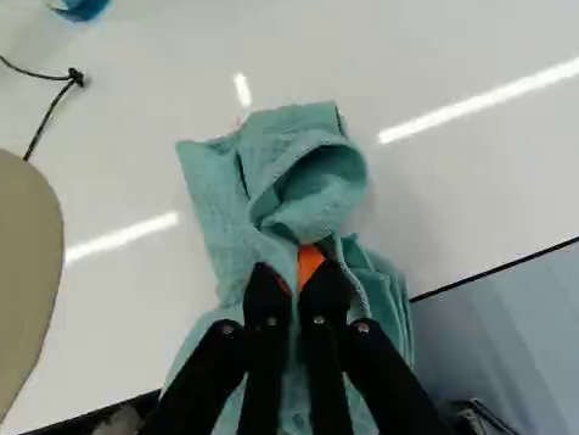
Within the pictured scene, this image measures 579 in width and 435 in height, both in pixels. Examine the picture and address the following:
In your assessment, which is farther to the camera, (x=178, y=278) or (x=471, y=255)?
(x=178, y=278)

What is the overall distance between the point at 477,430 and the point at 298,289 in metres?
0.842

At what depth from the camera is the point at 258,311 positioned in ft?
0.412

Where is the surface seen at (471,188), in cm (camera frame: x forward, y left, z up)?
(20.7, -13.2, 2.1)

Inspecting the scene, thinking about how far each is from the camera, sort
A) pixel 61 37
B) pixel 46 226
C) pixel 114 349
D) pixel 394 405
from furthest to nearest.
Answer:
pixel 61 37 → pixel 46 226 → pixel 114 349 → pixel 394 405

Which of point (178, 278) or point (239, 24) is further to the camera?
point (239, 24)

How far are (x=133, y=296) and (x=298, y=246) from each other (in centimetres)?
15.8

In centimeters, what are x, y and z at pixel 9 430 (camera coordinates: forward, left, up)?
(22.2, 21.4, -16.3)

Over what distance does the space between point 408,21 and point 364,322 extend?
0.889ft

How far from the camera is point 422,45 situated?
0.247 metres

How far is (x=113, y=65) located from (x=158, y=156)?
0.143 meters

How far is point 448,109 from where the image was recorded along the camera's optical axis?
0.227 m

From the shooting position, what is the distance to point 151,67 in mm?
305

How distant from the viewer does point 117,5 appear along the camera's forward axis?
34.5 cm

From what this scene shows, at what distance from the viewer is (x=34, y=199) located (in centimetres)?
27.1

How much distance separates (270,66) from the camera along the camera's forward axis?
0.274 metres

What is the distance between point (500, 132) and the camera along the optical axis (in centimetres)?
21.3

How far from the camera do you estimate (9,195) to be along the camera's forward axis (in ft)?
0.904

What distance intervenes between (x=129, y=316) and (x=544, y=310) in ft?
3.419

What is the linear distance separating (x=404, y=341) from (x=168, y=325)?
0.543 ft

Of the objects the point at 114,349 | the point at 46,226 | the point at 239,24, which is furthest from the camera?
the point at 239,24

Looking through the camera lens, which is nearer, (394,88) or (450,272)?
(450,272)

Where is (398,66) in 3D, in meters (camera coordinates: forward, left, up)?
(0.246, -0.095, 0.132)
